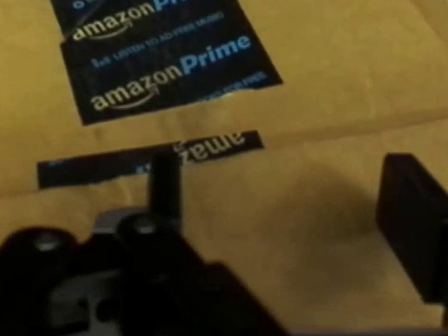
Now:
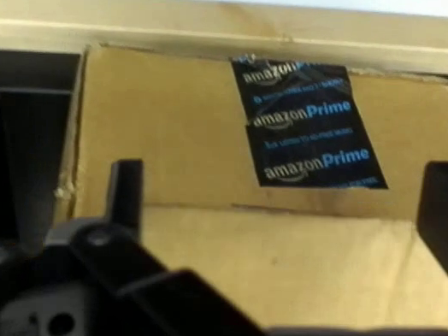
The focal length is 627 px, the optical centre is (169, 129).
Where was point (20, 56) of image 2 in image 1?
out of view
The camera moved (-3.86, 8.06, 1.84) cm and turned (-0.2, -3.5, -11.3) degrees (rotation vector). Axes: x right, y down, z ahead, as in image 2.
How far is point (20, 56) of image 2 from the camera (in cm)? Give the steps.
In image 1: out of view, so can't triangulate
Estimated depth ~ 39.4 cm
